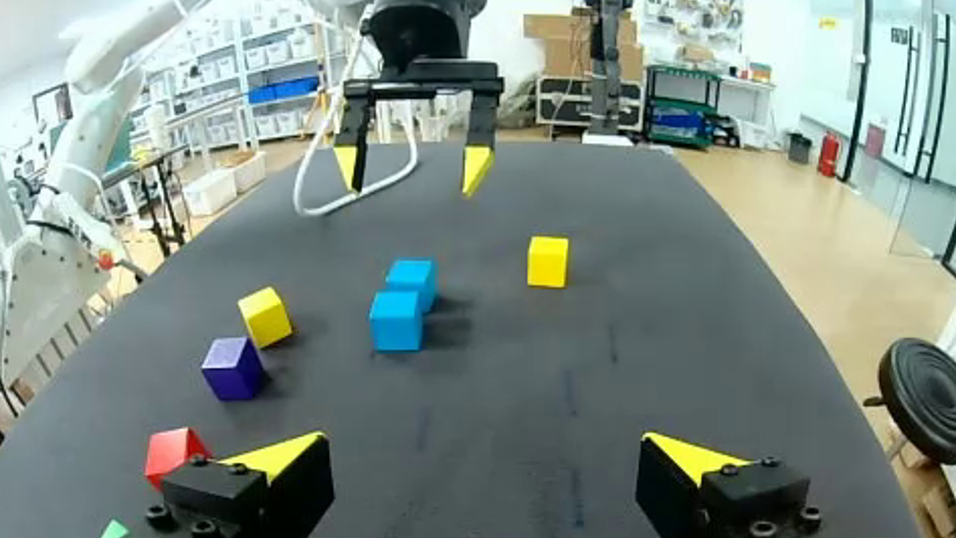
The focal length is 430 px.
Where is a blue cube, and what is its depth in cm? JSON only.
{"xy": [395, 310], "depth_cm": 27.4}
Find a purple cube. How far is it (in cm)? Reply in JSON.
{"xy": [233, 367], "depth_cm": 22.4}
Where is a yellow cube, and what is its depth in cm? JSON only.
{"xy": [265, 314], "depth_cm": 27.7}
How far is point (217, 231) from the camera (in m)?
0.463
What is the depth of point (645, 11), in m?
3.522
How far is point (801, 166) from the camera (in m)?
3.413
